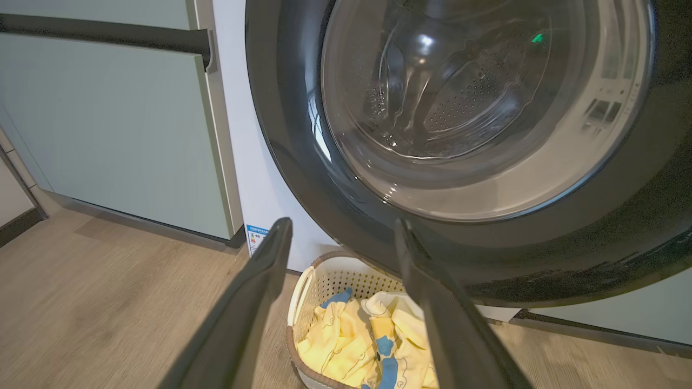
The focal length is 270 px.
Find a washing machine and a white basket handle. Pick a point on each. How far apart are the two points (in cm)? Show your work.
Washing machine: pixel (481, 119), depth ~ 35.9 cm
White basket handle: pixel (306, 277), depth ~ 44.6 cm
Gap across the image ~ 35.0 cm
Depth gap = 44.6 - 35.9 = 8.7 cm
Straight-line distance = sqrt(gap across the image**2 + depth gap**2) = sqrt(35.0**2 + 8.7**2) = 36.1 cm
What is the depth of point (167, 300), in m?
0.568
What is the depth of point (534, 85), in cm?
31.7
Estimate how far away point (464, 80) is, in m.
0.338
